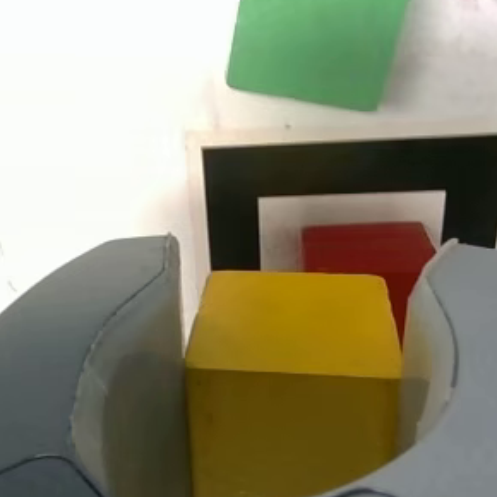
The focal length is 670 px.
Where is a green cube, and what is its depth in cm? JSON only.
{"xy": [324, 2], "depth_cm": 16.1}
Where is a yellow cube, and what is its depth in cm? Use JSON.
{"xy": [290, 419], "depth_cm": 12.2}
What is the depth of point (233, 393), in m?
0.122
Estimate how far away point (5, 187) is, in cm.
23.8
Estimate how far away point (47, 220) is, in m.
0.242
